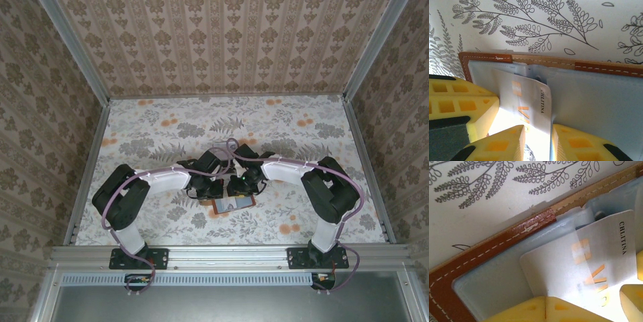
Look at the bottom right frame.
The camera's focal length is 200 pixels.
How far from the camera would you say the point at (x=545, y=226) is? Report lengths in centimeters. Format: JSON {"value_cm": 8}
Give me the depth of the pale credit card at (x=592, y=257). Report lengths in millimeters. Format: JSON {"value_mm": 93}
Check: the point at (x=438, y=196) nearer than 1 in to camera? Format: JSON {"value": false}
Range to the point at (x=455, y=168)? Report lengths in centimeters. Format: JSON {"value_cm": 6}
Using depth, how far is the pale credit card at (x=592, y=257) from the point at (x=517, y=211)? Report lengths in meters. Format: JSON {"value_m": 0.04}
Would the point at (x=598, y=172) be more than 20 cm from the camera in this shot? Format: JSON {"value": false}
